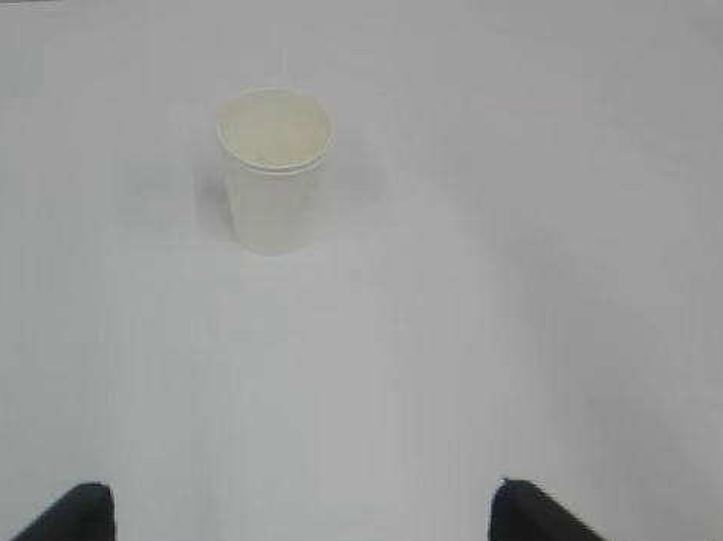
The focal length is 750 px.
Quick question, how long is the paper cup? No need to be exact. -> 4 inches
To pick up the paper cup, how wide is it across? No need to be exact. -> 2 inches
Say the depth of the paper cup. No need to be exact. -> 19 inches
